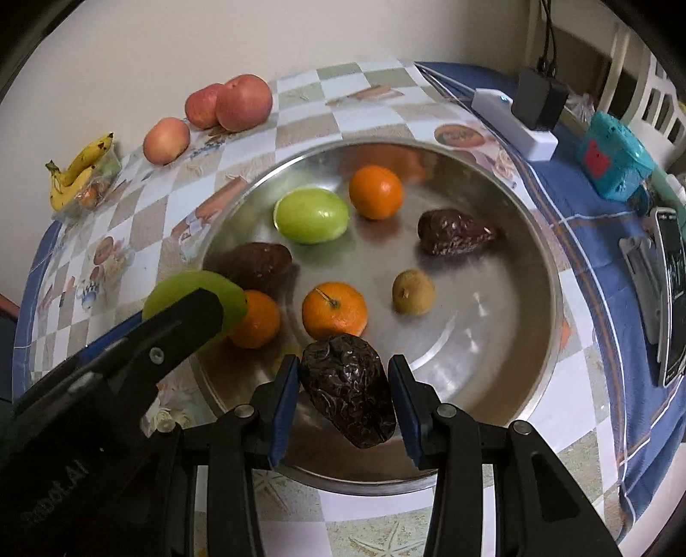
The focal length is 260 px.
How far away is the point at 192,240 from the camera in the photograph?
0.209 meters

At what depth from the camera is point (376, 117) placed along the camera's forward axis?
226 millimetres

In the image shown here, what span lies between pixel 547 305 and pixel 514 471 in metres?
0.107

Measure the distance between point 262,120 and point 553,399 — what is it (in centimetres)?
39.7

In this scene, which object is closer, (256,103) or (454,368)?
(454,368)

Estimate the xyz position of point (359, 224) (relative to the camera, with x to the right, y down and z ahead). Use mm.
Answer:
(13, -51, 187)

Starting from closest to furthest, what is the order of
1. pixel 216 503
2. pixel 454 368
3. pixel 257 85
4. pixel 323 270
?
1. pixel 216 503
2. pixel 454 368
3. pixel 323 270
4. pixel 257 85

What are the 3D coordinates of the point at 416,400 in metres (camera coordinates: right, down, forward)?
(0.025, 0.036, 0.081)

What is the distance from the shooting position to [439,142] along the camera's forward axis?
0.656ft

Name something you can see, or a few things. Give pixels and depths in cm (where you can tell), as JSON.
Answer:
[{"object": "white power strip", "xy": [515, 122], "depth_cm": 18.6}, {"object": "small brown fruit", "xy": [413, 291], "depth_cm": 13.9}, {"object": "teal toy", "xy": [613, 157]}, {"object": "phone", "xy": [671, 291]}, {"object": "dark wrinkled fruit", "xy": [350, 392], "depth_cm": 10.0}, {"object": "green fruit", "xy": [311, 215], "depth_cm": 16.1}]

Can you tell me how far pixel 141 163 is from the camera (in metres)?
0.314

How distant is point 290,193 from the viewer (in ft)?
0.548

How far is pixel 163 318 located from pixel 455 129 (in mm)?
275

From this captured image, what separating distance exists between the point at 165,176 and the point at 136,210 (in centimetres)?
5.8

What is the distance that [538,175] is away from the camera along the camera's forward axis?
174mm

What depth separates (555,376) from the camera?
0.125m

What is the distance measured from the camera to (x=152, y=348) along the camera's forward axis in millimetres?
61

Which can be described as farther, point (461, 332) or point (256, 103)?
point (256, 103)
